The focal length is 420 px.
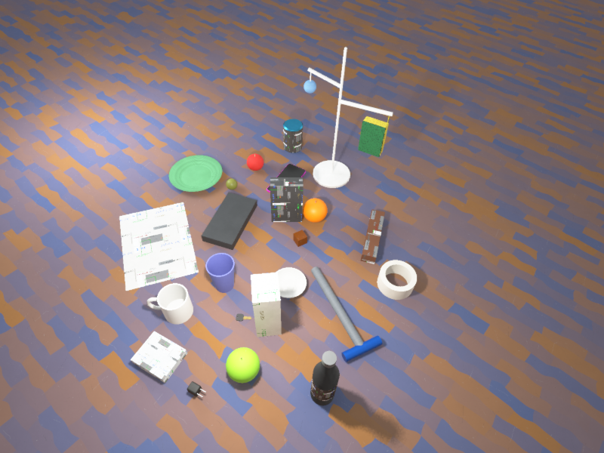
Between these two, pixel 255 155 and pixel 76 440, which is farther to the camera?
pixel 255 155

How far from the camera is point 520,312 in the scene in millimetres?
1192

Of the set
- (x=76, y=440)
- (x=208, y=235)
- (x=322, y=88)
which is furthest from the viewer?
(x=322, y=88)

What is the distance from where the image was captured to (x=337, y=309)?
1158 mm

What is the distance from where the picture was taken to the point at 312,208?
1331 mm

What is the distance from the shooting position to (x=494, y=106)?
182.4 centimetres

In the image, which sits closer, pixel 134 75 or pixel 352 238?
pixel 352 238

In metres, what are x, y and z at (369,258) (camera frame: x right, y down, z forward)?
(0.207, 0.098, 1.270)

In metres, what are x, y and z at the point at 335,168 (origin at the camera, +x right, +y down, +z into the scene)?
(0.124, -0.213, 1.530)

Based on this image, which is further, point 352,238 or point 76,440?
point 352,238

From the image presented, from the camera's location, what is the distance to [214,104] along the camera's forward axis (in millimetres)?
1781

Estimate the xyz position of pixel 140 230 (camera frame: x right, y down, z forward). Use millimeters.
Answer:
(-521, 13, 1343)

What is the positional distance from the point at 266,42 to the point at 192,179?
102.2 centimetres

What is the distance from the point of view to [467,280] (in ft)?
4.12

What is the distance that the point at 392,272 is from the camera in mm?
1265

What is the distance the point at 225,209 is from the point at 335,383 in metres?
0.69

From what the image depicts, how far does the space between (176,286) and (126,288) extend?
0.604 ft

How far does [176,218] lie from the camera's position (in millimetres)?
1379

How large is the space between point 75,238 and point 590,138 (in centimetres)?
197.6

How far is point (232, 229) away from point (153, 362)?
1.501 ft

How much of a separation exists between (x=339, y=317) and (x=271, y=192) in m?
0.42

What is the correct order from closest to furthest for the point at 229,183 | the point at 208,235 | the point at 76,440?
the point at 76,440 → the point at 208,235 → the point at 229,183

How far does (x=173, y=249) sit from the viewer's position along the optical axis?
4.265 feet
